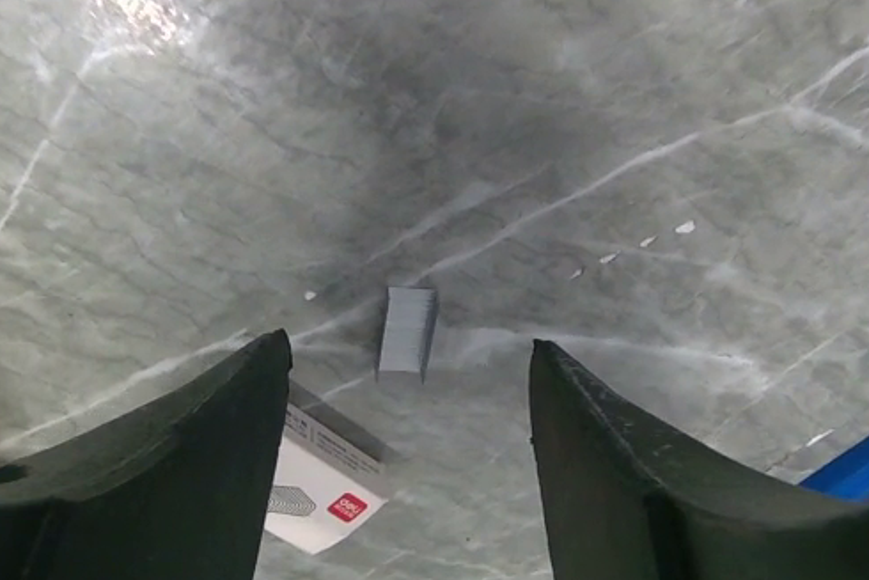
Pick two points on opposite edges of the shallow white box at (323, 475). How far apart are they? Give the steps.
Actual span ~ 3.2 cm
Edge pixels: (283, 538), (345, 441)
Span in pixels = sqrt((345 - 283)**2 + (538 - 441)**2) = 115 px
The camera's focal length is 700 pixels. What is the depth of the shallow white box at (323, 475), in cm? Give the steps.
Depth = focal length * actual span / span in pixels = 700 * 3.2 / 115 = 19.5 cm
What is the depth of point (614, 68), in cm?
15.0
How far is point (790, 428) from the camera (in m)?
0.219
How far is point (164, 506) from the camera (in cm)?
8.1
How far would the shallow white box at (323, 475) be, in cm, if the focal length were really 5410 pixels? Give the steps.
Depth = focal length * actual span / span in pixels = 5410 * 3.2 / 115 = 150.5 cm
